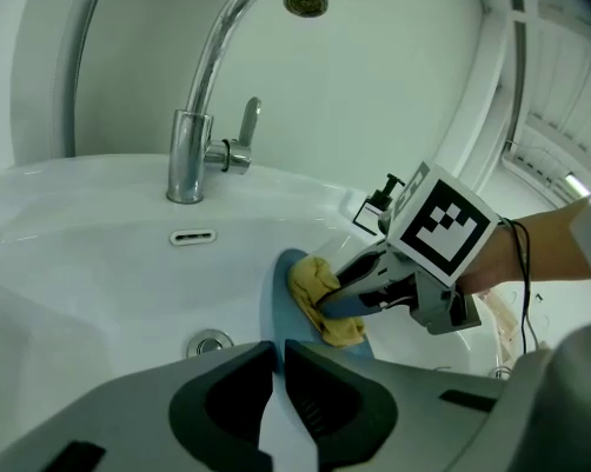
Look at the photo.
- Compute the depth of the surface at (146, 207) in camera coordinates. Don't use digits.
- sixteen centimetres
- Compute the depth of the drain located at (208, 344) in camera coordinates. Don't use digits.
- nineteen centimetres
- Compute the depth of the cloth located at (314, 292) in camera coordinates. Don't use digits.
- twenty centimetres
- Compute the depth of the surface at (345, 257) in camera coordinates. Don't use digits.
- thirty-six centimetres
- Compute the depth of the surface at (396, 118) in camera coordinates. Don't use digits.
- sixty-one centimetres
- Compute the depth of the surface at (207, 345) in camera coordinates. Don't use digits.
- nineteen centimetres
